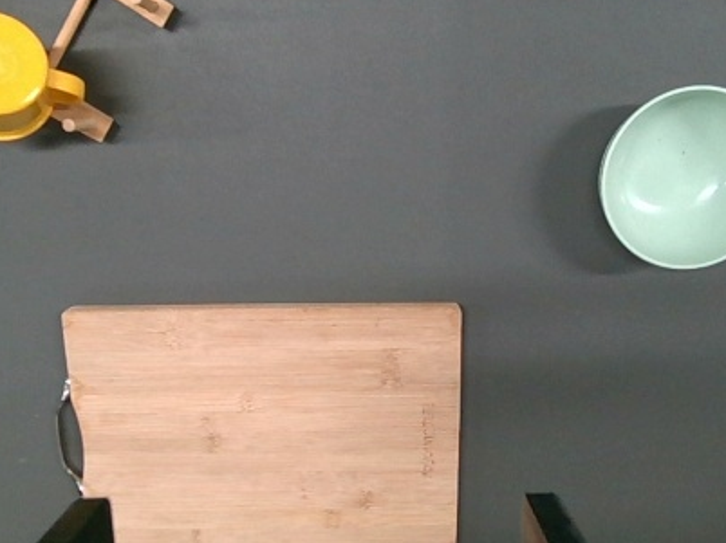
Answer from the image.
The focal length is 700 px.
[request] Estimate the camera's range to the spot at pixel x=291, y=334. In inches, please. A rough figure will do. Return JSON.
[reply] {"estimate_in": 23}
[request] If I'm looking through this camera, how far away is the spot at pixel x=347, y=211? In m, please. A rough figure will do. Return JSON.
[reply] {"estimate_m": 0.57}
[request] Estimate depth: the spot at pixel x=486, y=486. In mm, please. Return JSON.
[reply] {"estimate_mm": 624}
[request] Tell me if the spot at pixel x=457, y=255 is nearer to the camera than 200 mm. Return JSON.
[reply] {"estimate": false}
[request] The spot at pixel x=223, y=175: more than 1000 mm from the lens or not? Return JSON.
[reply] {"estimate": false}
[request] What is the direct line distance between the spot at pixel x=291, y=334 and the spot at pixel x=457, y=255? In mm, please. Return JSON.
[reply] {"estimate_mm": 152}
